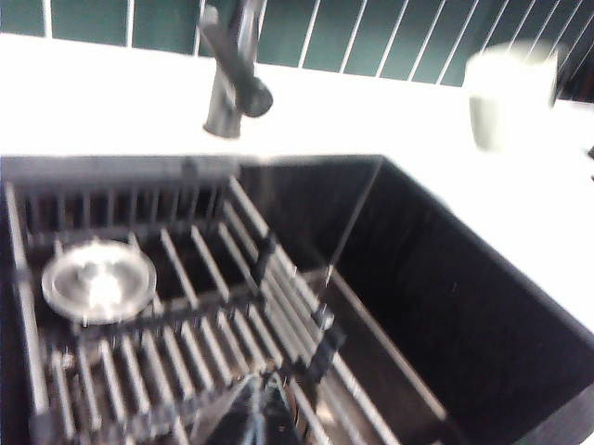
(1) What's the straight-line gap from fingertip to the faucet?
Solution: Around 0.357 m, I'd say.
